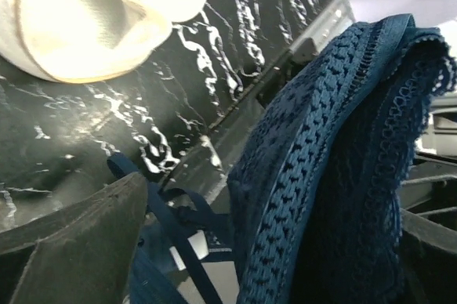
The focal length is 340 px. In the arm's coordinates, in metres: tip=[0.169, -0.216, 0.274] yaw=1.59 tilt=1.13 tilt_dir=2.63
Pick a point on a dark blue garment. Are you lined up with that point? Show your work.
Dark blue garment: at (365, 77)
Where the gripper would land if it went straight down: (42, 155)
Gap right in the picture: about -0.032 m (measured in the arm's xy plane; from this camera angle, the point appears right of the landing spot)
Gap up in the picture: about 0.030 m
Picture right, in the arm's axes = (cos(yaw), sin(yaw)) = (cos(1.59), sin(1.59)) = (-0.019, 1.000)
Picture up, in the arm's axes = (-sin(yaw), cos(yaw)) = (-1.000, -0.019)
Move = gap right * picture right + gap up * picture up = -0.032 * (-0.019, 1.000) + 0.030 * (-1.000, -0.019) = (-0.029, -0.033) m
Target = tip + move = (0.169, -0.216) + (-0.029, -0.033) = (0.140, -0.249) m
Distance to move = sqrt((-0.029)^2 + (-0.033)^2) = 0.044 m
Lined up (within 0.02 m)? 0.044 >= 0.02, so no
